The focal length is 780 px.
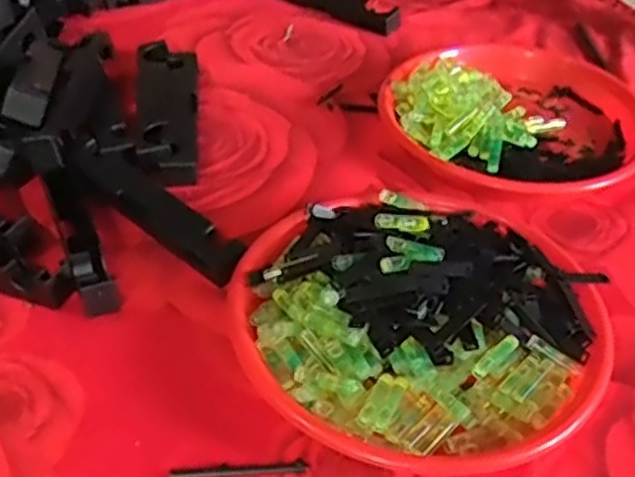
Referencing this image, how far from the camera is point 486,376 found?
489 mm

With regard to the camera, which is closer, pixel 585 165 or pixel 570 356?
pixel 570 356

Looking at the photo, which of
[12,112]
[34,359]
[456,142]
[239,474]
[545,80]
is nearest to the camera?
[239,474]

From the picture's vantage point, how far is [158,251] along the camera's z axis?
0.613m

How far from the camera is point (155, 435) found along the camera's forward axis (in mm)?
481

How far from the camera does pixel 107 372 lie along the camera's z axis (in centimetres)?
51.9

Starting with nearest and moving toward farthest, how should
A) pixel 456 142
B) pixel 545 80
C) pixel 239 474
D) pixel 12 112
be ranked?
pixel 239 474 < pixel 12 112 < pixel 456 142 < pixel 545 80

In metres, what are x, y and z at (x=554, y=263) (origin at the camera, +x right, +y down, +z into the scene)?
(0.173, 0.018, 0.557)

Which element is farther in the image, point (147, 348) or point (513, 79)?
point (513, 79)

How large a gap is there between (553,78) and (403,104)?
0.580 ft

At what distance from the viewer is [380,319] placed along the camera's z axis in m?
0.483

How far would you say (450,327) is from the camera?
50.0cm

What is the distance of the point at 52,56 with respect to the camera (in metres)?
0.734

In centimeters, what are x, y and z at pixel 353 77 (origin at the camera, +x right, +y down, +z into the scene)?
(3.8, -16.7, 81.8)

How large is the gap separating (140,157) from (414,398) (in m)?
0.325

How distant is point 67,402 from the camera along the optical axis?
1.651 ft

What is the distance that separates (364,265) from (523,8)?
22.54 inches

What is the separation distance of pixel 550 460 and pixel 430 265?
0.145 metres

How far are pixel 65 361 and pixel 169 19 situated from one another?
1.534ft

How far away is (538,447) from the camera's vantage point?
0.461 metres

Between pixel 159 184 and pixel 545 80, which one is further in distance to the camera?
pixel 545 80

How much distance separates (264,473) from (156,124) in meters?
0.364

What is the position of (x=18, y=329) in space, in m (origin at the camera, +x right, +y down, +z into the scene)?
(-0.205, 0.063, 0.548)
